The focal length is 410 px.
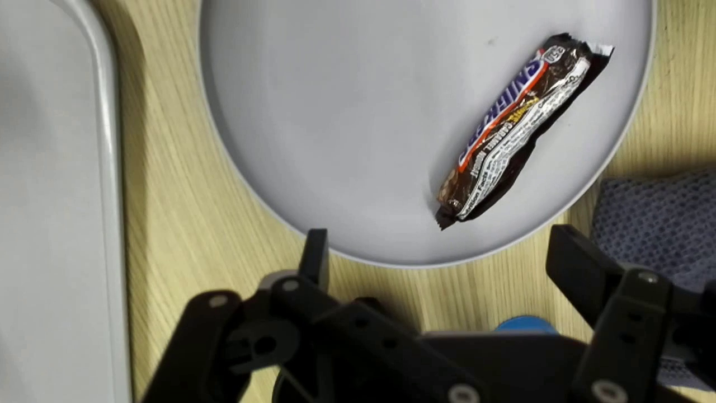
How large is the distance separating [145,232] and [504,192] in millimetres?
248

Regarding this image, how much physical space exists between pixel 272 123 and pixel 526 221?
18.3 cm

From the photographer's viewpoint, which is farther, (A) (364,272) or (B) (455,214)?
(A) (364,272)

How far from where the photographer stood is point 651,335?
0.083m

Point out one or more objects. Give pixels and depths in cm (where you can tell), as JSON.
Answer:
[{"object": "round grey plate", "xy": [335, 111], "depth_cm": 26.1}, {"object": "blue cup", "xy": [526, 323]}]

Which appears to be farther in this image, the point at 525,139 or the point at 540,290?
the point at 540,290

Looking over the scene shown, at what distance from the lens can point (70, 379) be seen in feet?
1.086

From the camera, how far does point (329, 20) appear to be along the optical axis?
0.243 metres

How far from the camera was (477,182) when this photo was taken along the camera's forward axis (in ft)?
0.821

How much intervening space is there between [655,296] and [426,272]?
0.681ft

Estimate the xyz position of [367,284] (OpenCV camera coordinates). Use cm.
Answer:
(0.4, 6.6, 30.8)

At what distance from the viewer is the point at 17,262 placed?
29.5cm

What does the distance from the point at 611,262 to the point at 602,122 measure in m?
0.171

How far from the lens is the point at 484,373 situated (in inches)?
3.26

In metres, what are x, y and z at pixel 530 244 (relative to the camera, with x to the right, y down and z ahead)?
(0.123, 0.035, 0.299)

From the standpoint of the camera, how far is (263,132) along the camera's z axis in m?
0.263

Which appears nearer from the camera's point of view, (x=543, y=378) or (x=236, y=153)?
(x=543, y=378)

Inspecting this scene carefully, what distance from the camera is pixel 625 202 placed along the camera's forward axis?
24.8cm
